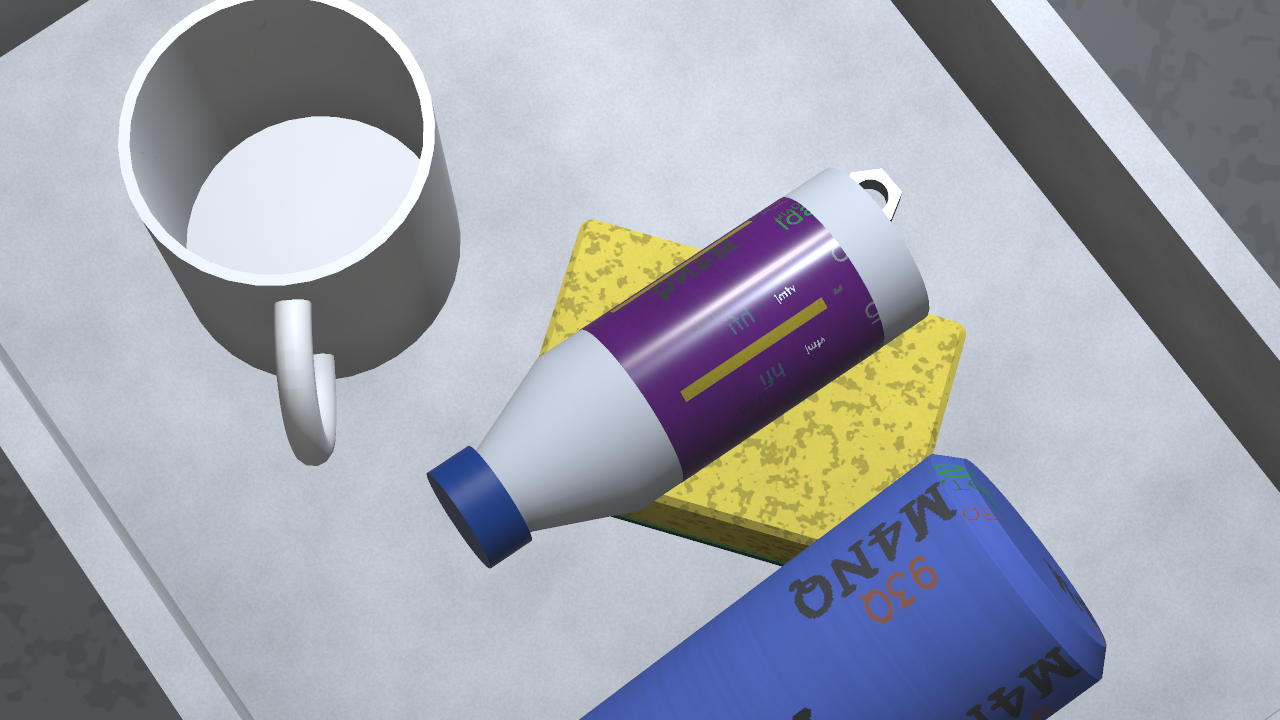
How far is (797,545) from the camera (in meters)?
0.77

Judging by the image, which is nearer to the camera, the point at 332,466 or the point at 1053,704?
the point at 1053,704

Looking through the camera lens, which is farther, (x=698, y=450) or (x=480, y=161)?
(x=480, y=161)

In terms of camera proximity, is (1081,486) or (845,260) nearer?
(845,260)

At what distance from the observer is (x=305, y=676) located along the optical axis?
2.626 feet

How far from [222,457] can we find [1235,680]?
29.5 cm

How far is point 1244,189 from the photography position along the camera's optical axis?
2.754 feet

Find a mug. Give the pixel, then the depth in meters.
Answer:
(293, 189), 0.835 meters

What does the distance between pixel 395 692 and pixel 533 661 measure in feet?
0.13

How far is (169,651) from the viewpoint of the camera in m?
0.73

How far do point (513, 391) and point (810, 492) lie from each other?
101 mm

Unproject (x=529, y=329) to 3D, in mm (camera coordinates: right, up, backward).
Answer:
(-32, 9, -827)

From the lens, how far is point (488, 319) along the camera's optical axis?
82.8 cm

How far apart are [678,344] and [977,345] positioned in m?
0.13

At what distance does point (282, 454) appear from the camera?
0.82 metres

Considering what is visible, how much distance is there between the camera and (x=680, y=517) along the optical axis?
0.78 m

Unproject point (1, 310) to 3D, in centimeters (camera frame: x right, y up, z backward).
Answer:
(-18.7, 1.4, -83.0)

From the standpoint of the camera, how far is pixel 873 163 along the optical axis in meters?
0.84
